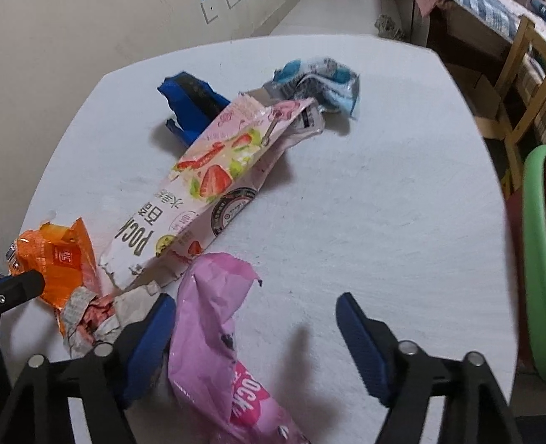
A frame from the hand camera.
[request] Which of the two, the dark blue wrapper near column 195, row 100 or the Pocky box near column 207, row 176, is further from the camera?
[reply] The dark blue wrapper.
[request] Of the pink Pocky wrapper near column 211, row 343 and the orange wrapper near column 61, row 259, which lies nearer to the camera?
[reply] The pink Pocky wrapper.
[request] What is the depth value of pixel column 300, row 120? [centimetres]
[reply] Approx. 15.2 centimetres.
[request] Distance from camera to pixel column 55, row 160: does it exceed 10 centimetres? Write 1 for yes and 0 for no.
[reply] 1
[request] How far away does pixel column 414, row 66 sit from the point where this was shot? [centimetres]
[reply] Approx. 23.8 centimetres.
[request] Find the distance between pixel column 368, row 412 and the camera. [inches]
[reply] Approx. 4.7 inches.
